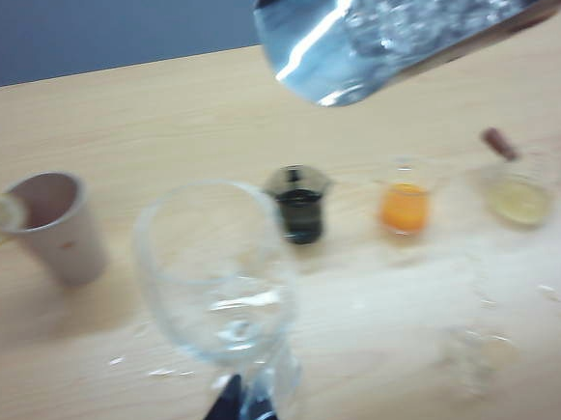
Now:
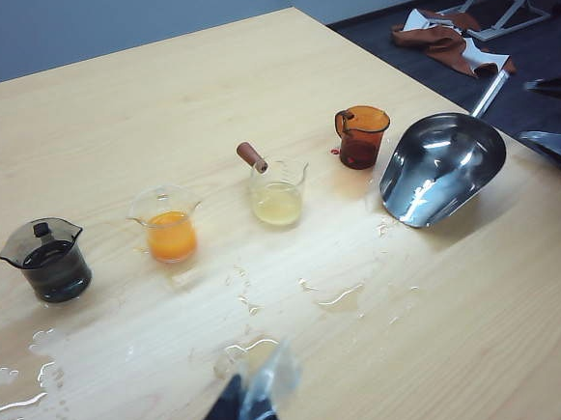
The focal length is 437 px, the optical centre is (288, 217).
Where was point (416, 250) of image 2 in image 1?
out of view
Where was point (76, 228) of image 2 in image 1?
[325, 180]
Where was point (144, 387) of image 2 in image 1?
[369, 344]
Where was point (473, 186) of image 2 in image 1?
out of view
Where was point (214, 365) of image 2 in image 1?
[441, 345]
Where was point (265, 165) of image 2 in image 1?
[514, 155]
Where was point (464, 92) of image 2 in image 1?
out of view
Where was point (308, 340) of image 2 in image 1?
[550, 352]
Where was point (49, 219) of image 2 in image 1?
[303, 167]
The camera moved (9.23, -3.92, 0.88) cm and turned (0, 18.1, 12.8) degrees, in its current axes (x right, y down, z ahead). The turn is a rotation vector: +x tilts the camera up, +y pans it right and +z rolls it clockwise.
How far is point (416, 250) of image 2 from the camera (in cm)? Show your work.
Same point in image 1: out of view, so can't triangulate
Depth by eye ≈ 48.0 cm
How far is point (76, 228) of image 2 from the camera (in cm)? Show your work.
Same point in image 1: (325, 180)
Lens distortion: small
Without the rotation = (325, 180) rotated by (0, -18.1, -12.8) degrees = (177, 187)
Shift in x = 177 − 76 = 101 px
Pixels from centre = 177 − 288 = -111 px
Depth = (focal length × move right − pixels from centre × move ahead) / shift = (437 × 9.23 − (-111) × 0.88) / 101 = (4033.51 − (-97.68)) / 101 = 4131.19 / 101 = 40.9 cm
